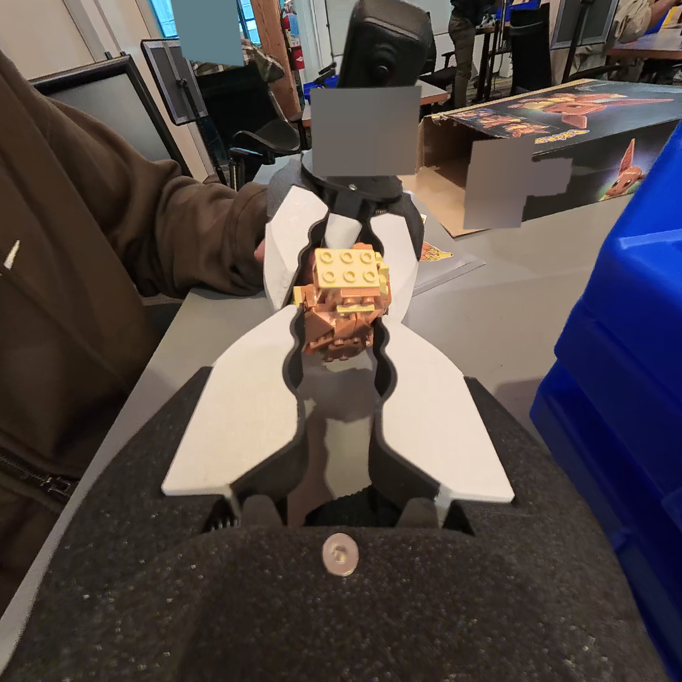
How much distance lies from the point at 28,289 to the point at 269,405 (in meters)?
0.265

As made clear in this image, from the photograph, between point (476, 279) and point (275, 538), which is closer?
point (275, 538)

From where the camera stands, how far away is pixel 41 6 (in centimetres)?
190.7

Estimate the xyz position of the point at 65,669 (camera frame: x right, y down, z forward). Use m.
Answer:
(-0.034, 0.040, 0.039)

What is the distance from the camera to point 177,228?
0.325 m

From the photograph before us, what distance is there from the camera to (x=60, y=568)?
51mm

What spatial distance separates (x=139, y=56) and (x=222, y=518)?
4.137 metres

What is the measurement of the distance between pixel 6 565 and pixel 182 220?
0.964ft

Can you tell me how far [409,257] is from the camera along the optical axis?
0.608ft

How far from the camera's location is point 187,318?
12.97 inches

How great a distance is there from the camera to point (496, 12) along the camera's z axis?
3.266 metres

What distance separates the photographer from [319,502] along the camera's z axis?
0.182m

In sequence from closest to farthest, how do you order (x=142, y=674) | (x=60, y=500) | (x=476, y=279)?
(x=142, y=674) → (x=60, y=500) → (x=476, y=279)

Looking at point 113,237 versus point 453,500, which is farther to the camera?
point 113,237

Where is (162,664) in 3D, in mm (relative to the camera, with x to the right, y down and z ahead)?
(-22, 40, 40)

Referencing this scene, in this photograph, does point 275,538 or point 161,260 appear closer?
point 275,538

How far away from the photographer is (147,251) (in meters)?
0.345

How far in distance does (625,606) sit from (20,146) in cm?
41.3

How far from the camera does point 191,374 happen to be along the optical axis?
0.889 ft

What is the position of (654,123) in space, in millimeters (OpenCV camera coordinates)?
(325, -227, 322)

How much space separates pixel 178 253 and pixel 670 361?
14.68 inches

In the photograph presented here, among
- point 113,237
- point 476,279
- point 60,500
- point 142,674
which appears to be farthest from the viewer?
point 113,237
